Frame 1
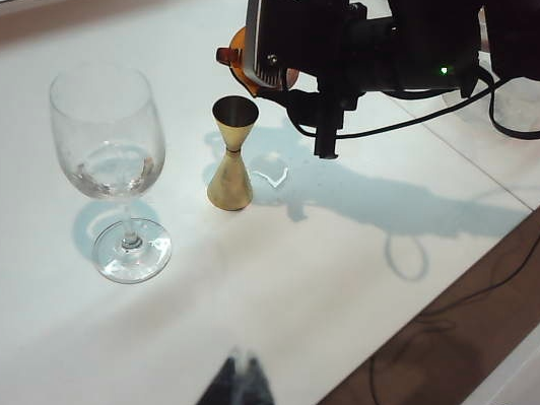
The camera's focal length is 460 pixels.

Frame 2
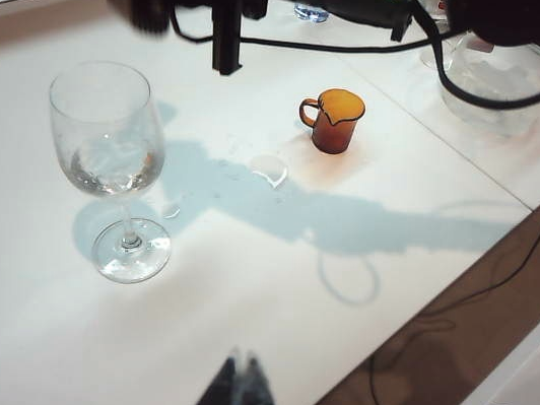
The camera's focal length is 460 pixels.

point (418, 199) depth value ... 55.5cm
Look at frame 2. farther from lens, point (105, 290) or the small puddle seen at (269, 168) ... the small puddle seen at (269, 168)
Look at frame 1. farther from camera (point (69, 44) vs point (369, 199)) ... point (69, 44)
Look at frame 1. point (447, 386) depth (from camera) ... 108.0cm
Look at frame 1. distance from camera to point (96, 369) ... 39.7cm
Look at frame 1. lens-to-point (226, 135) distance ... 43.6cm
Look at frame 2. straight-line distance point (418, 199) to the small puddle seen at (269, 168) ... 18.5cm
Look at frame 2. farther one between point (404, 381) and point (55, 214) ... point (404, 381)
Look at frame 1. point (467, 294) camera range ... 123.6cm
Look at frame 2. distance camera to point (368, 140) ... 60.8cm
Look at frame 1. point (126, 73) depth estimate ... 33.5cm
